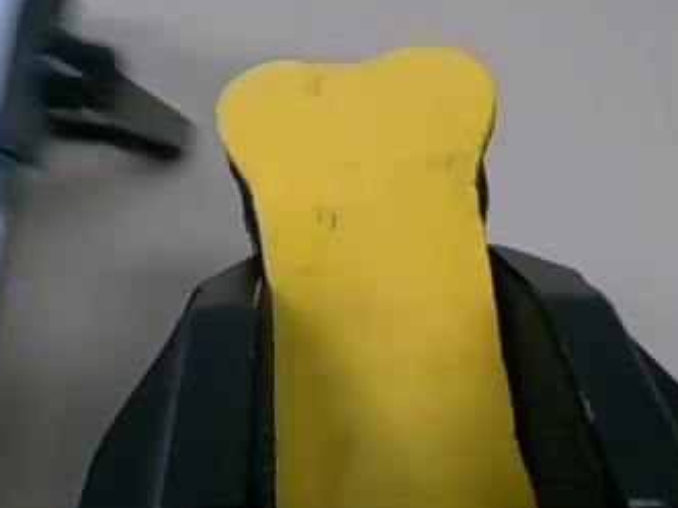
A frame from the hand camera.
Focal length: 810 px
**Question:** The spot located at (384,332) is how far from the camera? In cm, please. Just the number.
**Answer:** 9

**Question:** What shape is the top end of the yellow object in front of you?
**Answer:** Two rounded lobes with a slight dip between

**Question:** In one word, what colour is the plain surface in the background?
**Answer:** Grey

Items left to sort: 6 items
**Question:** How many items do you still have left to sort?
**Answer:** There are 6 items left to sort.

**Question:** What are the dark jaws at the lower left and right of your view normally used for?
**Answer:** They are normally used for gripping and holding objects.

